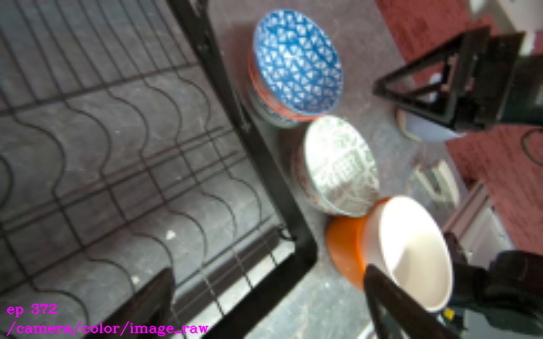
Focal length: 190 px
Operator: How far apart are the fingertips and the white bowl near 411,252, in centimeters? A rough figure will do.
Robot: around 25 cm
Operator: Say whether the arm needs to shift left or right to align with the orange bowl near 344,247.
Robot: right
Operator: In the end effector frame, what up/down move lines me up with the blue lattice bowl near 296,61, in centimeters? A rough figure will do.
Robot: up by 9 cm
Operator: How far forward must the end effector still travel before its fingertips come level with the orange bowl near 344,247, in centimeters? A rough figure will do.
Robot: around 11 cm
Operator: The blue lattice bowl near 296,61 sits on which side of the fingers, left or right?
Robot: right
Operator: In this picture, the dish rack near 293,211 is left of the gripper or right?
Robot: right
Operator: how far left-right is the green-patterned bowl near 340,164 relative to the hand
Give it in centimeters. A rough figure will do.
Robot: right by 11 cm
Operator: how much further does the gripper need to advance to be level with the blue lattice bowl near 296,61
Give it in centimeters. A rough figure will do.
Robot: around 23 cm
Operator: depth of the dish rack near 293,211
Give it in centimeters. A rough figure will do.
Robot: around 21 cm
